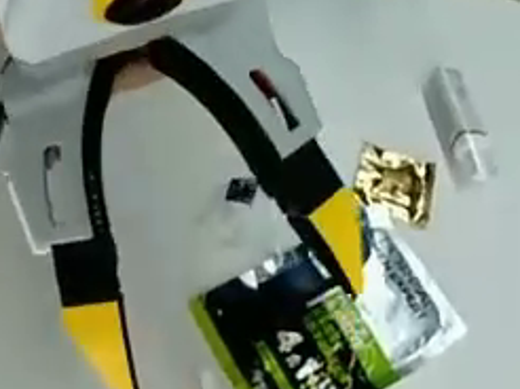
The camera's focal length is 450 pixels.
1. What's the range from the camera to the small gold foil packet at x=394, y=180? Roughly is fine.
14 in, roughly.
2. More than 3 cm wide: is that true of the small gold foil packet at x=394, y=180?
yes
